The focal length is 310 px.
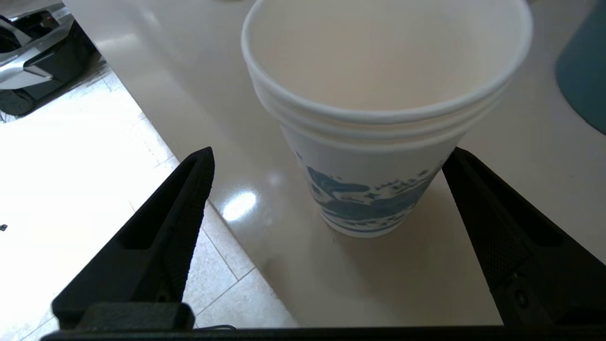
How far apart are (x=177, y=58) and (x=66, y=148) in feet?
5.30

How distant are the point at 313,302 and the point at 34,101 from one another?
2103 mm

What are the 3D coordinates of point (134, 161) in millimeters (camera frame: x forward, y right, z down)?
(1394, -764, -40)

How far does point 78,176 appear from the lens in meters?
1.40

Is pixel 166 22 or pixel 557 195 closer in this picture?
pixel 557 195

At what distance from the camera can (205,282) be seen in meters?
1.08

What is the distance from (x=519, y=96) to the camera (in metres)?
0.20

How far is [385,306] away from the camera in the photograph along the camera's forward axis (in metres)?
0.14

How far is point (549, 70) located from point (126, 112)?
173.4 centimetres

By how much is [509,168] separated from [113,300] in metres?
0.19

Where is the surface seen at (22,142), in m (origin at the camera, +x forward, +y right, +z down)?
(1.580, -1.443, -0.143)

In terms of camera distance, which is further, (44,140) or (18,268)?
(44,140)

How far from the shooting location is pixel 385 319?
0.455 feet

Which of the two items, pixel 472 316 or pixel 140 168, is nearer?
pixel 472 316

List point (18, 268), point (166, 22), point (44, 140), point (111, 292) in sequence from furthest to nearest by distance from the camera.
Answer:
point (44, 140) > point (18, 268) > point (166, 22) > point (111, 292)

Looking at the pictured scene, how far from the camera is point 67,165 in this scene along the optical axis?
56.98 inches

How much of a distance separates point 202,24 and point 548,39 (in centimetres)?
29.5

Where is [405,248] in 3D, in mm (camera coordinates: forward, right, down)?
(155, 52, 39)

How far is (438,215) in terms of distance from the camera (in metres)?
0.16

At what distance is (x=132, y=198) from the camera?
129.6cm

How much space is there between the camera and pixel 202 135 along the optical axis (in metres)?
0.22

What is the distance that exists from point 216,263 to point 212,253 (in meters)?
0.04

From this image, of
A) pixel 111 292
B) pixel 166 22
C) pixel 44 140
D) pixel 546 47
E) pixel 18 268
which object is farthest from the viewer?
pixel 44 140
